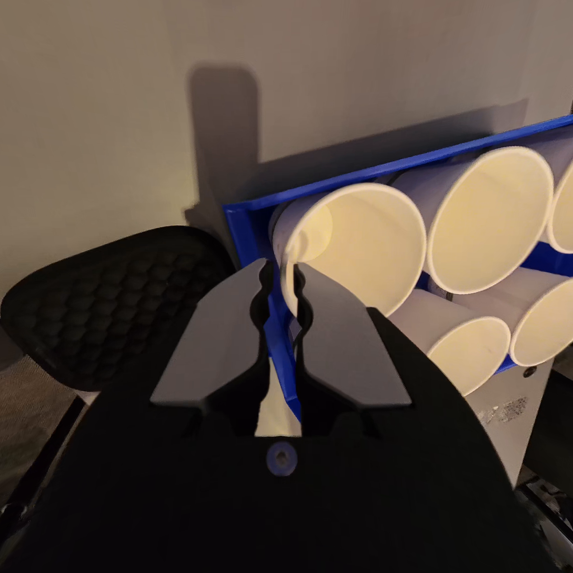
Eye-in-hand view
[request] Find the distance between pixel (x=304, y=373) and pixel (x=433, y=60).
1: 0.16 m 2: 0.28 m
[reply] 2
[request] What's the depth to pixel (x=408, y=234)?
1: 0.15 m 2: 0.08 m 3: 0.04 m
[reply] 1
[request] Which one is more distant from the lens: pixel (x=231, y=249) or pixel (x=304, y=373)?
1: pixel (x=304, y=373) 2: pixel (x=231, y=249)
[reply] 2
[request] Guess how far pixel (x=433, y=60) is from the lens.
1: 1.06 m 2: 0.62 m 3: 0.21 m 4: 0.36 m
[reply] 3
